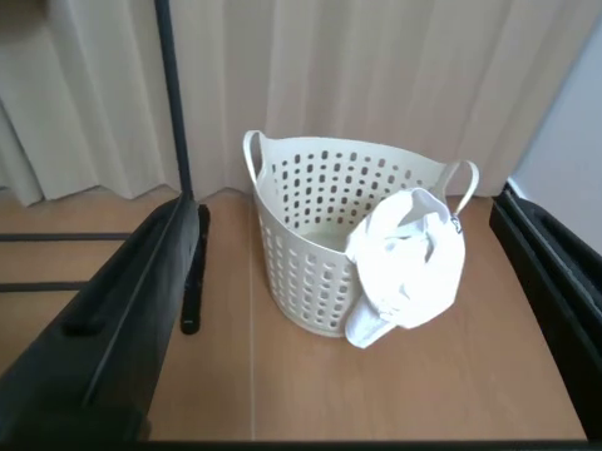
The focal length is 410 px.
[request] The point at column 353, row 194 is how far from the camera? (in millimeters)
[reply] 1065mm
[request] Depth order question: does the point at column 246, row 222 come after the point at column 452, row 383 going away from the camera? Yes or no?
[reply] yes
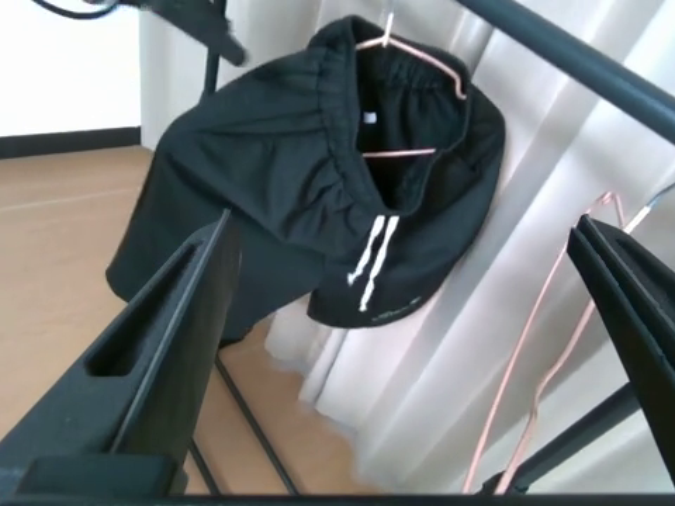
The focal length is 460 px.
[request] The point at column 229, row 385 is how far from the camera? (in millimeters)
[reply] 1368mm
[request] Depth order question: does the point at column 377, row 309 come after the point at column 608, row 174 going away from the camera? Yes or no?
[reply] yes
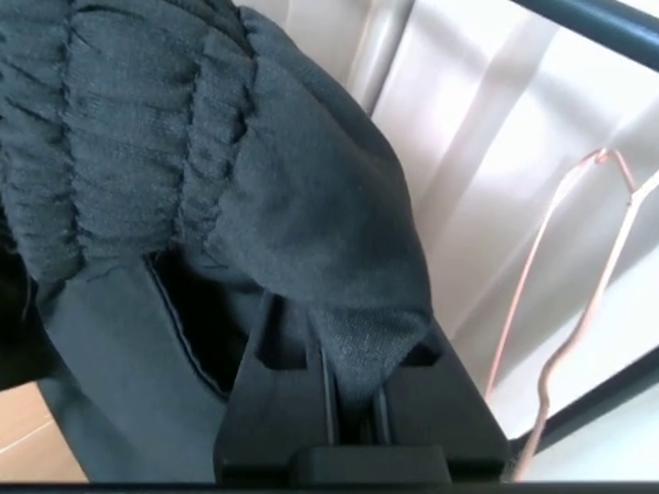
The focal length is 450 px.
[request] The point at column 599, row 342 is how far from the camera? (in millimeters)
[reply] 653mm
[request] Depth order question: does the point at column 573, row 369 come after the point at column 582, row 183 going away from the camera? Yes or no?
[reply] yes
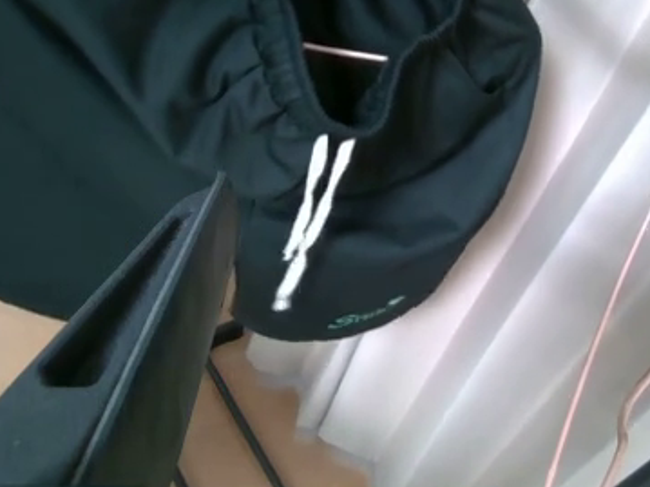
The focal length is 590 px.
[request] The point at column 390, row 308 is how far from the camera? (in millimeters)
[reply] 728mm
[request] Depth order question: does the point at column 583, row 440 come after the point at column 303, row 464 going away from the camera? Yes or no?
[reply] no
